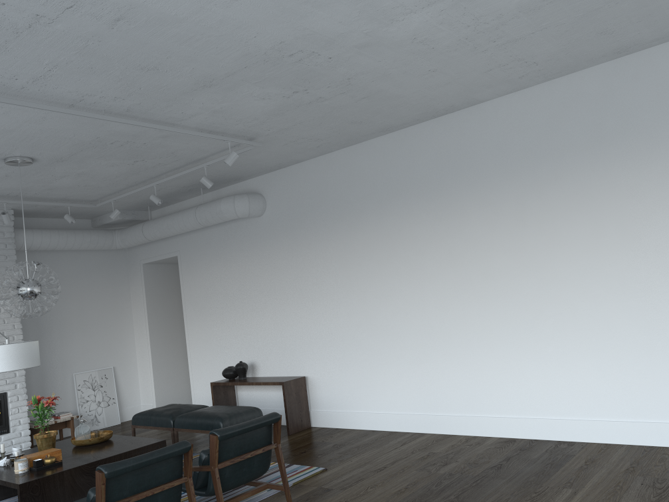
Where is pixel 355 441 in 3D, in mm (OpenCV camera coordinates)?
(223, 2002, 6193)

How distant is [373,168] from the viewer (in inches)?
258

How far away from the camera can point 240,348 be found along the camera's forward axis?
800 cm

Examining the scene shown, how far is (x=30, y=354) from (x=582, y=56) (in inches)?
196

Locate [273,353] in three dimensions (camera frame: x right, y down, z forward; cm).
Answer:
(-79, 133, 760)

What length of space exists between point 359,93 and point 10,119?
2.82 meters

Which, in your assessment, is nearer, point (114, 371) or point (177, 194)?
point (177, 194)

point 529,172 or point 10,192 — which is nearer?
point 529,172

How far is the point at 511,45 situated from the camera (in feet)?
14.5

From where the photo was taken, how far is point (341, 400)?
6901 mm

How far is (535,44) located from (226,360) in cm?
571

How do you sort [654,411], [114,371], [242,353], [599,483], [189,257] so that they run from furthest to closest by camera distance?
[114,371] > [189,257] > [242,353] > [654,411] > [599,483]

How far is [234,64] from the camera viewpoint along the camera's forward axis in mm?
4138

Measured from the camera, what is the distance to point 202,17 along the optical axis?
3439 millimetres

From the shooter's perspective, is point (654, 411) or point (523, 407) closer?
point (654, 411)

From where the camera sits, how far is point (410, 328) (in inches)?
247

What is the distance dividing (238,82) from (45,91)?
4.50 ft

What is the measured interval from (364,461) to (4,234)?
560 centimetres

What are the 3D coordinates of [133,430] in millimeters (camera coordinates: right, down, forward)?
(-2385, 2130, 6969)

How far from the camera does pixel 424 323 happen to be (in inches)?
243

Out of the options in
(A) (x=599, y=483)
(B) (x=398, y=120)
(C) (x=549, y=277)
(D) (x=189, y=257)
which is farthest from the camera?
(D) (x=189, y=257)

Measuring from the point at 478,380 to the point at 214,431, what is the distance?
2.82 m

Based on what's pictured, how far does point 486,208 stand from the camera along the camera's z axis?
225 inches
